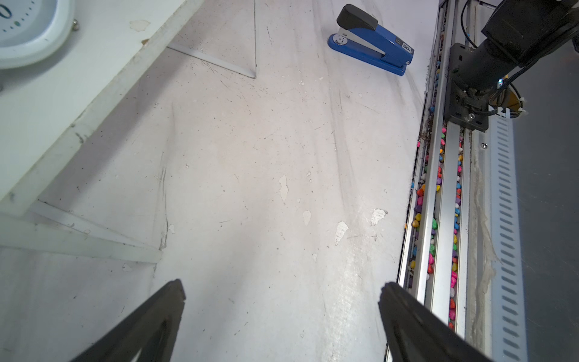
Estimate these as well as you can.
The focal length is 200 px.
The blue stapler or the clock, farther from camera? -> The blue stapler
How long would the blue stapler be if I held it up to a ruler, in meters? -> 0.139 metres
